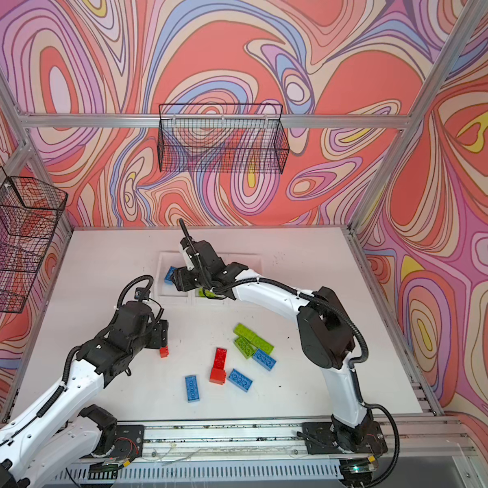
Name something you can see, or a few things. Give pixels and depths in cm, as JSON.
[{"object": "green lego pile", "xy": [247, 349], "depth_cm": 88.8}, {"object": "aluminium front rail", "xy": [456, 450], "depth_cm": 74.4}, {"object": "blue lego", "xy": [244, 382], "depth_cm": 82.4}, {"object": "green lego long", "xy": [257, 341], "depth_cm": 92.0}, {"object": "blue lego under pile", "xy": [262, 358], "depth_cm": 87.1}, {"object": "blue lego", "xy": [192, 388], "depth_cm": 81.3}]
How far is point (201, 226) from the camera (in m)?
1.279
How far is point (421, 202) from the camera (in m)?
0.903
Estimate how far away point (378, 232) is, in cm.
112.9
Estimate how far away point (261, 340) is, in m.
0.921
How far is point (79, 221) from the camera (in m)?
1.249
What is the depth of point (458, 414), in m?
0.783
